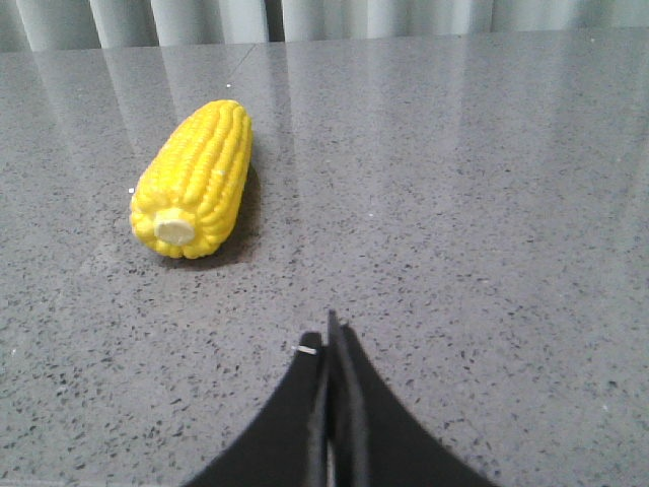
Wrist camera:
the corn left/right from fingers:
left: 6.4 centimetres
forward fingertip travel left to the corn:
13.1 centimetres
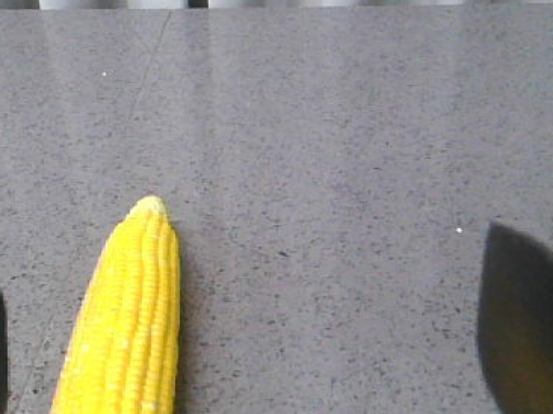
the corn left/right from fingers:
left: 5.3 centimetres
forward fingertip travel left to the corn:
16.6 centimetres
